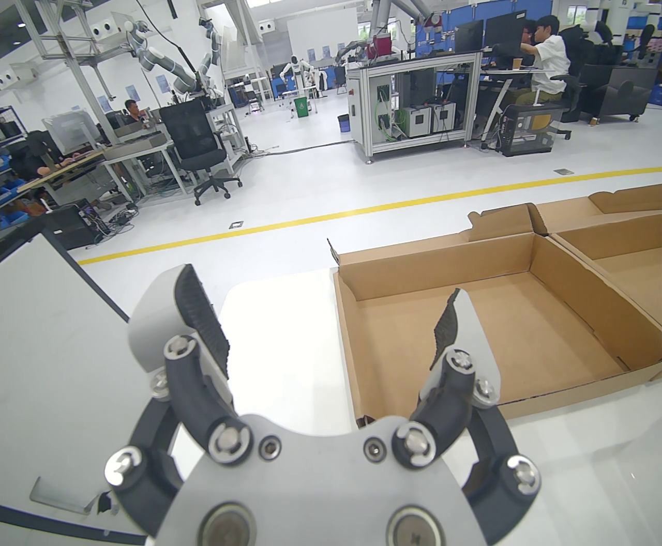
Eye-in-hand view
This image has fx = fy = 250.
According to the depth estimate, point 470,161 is two hundred fifty-eight centimetres from the camera.
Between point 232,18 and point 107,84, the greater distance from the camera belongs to point 232,18.
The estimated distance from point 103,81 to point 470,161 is five hundred twenty-five centimetres.
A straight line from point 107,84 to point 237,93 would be three hundred four centimetres long.
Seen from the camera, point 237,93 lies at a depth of five hundred eighty-five centimetres.
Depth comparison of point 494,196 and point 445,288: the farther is point 494,196.
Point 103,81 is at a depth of three hundred thirty-eight centimetres.
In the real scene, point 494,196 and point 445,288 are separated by two hundred ten centimetres, point to point.
